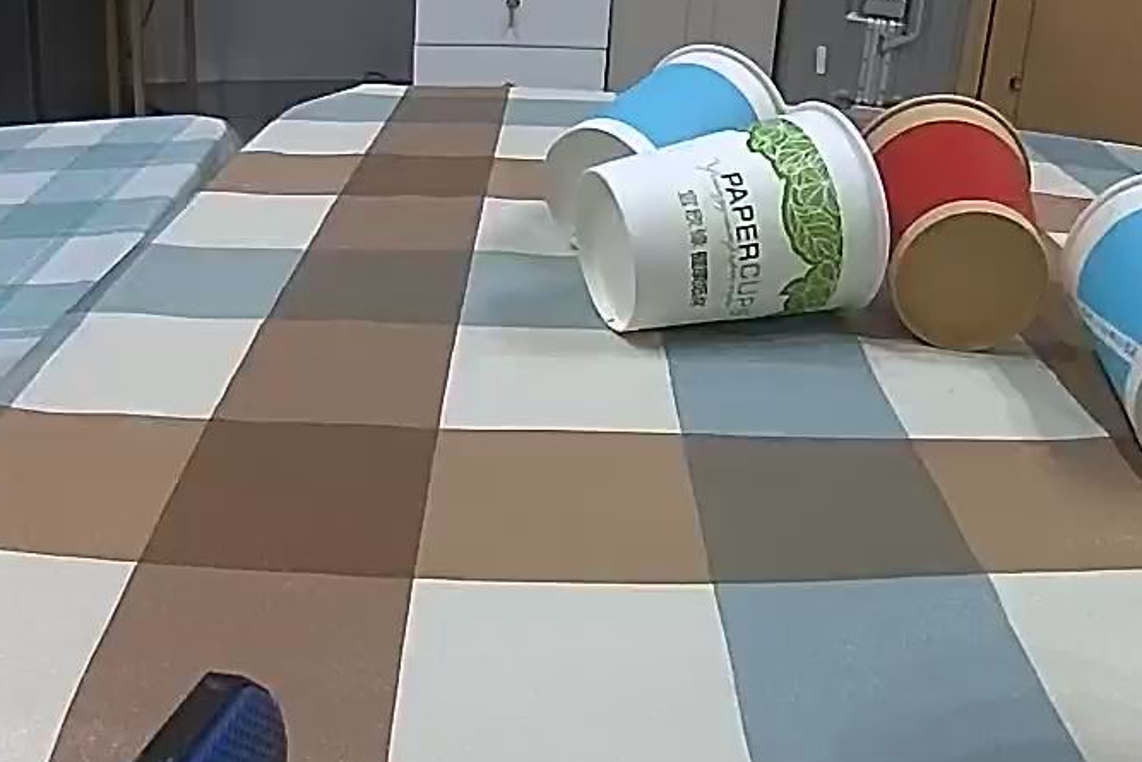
Input: Looking at the red cup at <971, 266>, how wide is it?
Output: about 0.05 meters
Input: For the log: distance between the leaf-print cup at <762, 220> and the red cup at <971, 266>?
Output: about 0.08 meters
